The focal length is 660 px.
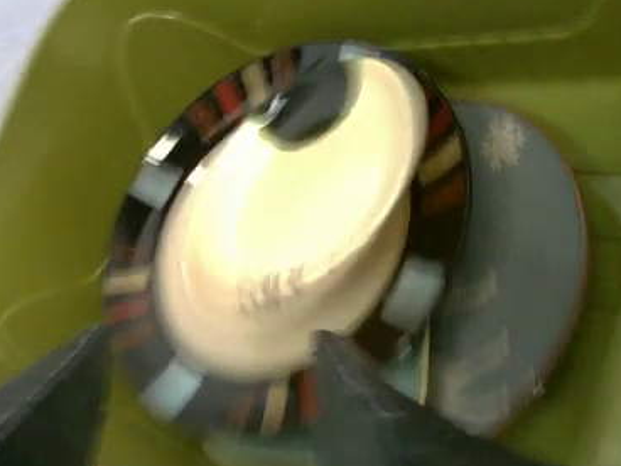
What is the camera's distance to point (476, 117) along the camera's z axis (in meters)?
0.354

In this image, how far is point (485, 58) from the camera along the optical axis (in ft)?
1.194

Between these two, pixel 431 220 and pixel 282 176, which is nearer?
pixel 431 220

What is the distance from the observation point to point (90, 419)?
0.133 metres

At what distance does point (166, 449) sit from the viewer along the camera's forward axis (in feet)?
1.018

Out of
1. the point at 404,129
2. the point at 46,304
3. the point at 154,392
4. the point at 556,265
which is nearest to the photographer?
the point at 556,265

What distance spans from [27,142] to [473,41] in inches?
10.71

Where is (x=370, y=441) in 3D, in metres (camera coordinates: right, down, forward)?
(0.009, 0.031, 0.098)

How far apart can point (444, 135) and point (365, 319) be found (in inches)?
3.67

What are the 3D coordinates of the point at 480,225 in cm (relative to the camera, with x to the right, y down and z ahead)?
(8.1, -0.3, 33.0)

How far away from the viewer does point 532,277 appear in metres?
0.295

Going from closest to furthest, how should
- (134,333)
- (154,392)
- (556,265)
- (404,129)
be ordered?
(556,265), (404,129), (154,392), (134,333)

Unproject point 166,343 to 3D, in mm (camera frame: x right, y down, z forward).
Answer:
(-80, 61, 356)

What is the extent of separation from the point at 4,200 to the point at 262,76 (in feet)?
0.589

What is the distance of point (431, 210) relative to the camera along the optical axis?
0.996 ft

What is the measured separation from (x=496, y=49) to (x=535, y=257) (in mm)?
119

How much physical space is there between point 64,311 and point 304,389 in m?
0.208

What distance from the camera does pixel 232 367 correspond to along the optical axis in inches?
12.82

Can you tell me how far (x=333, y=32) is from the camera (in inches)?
15.73

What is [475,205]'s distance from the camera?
33.7 cm

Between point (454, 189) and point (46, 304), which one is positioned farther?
point (46, 304)

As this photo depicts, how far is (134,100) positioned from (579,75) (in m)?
0.276

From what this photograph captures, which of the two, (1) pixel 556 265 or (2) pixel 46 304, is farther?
(2) pixel 46 304
